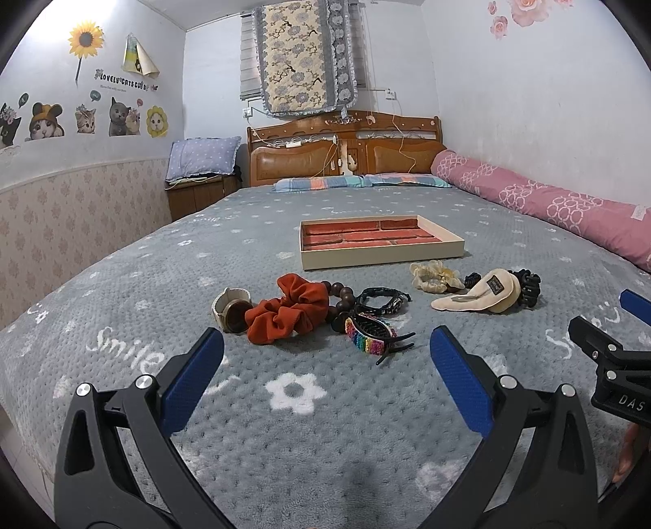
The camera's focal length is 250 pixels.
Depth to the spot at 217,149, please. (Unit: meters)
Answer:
It's about 1.874 m away.
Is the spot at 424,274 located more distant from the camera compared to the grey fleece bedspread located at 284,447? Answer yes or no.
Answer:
Yes
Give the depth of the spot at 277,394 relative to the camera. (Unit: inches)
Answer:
Looks like 7.6 in.
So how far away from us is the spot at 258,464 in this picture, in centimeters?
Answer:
It's about 12.8 cm away.
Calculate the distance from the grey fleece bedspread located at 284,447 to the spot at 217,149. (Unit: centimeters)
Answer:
They're about 223.1 cm apart.
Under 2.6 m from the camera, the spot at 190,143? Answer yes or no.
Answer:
Yes
